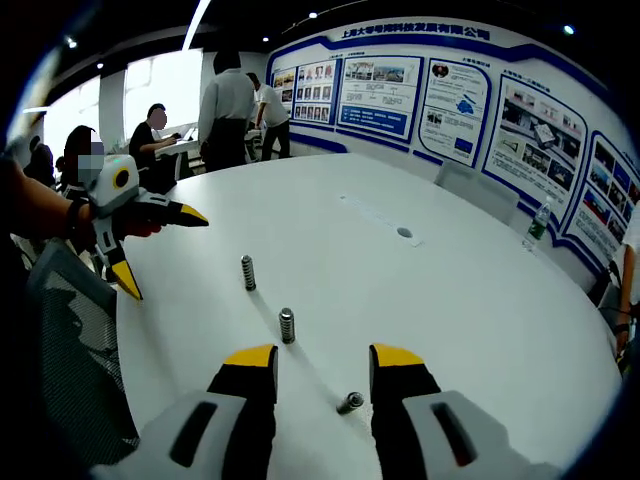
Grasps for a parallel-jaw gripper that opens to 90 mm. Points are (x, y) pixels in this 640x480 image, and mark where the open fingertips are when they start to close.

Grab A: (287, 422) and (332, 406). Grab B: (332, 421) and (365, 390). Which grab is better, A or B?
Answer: B

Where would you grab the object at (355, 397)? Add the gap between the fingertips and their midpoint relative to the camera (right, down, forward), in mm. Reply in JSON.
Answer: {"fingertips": [[332, 380], [368, 427]], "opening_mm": 62, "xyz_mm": [25, 148, 159]}

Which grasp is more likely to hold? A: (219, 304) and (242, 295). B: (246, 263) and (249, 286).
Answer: B

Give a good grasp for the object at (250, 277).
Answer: [[237, 278], [260, 271]]

